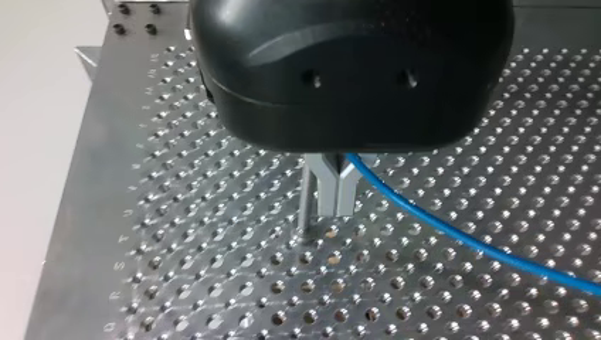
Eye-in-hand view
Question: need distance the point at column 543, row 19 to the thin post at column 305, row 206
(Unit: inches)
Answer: about 14.2 inches

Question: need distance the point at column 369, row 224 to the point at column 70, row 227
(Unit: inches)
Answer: about 8.2 inches

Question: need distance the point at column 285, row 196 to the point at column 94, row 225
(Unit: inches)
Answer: about 5.3 inches

